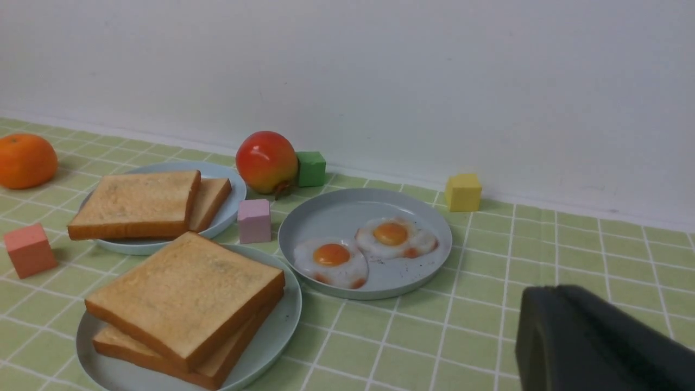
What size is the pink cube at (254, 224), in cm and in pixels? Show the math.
True span ≈ 4.8 cm
Opposite edges: (252, 200), (256, 242)
Span in pixels = sqrt((256 - 252)^2 + (242 - 200)^2) = 42 px
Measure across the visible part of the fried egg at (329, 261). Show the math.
True span ≈ 8.0 cm
Opposite edges: (293, 256), (368, 267)
Span in pixels = sqrt((368 - 293)^2 + (267 - 256)^2) = 76 px
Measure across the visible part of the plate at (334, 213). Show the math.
True span ≈ 18.6 cm
Opposite edges: (278, 243), (451, 243)
Span in pixels = 451 - 278 = 173 px
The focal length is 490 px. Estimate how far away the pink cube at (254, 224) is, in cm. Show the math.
Distance = focal length * true span / span in pixels = 490 * 4.8 / 42 = 56.0 cm
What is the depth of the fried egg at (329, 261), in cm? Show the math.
Distance = focal length * true span / span in pixels = 490 * 8.0 / 76 = 51.6 cm
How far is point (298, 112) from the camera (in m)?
0.679
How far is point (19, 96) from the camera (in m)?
0.843
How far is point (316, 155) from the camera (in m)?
0.651
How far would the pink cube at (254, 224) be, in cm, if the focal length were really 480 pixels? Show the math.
Distance = focal length * true span / span in pixels = 480 * 4.8 / 42 = 54.9 cm
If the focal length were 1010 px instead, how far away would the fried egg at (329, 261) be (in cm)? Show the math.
Distance = focal length * true span / span in pixels = 1010 * 8.0 / 76 = 106.3 cm
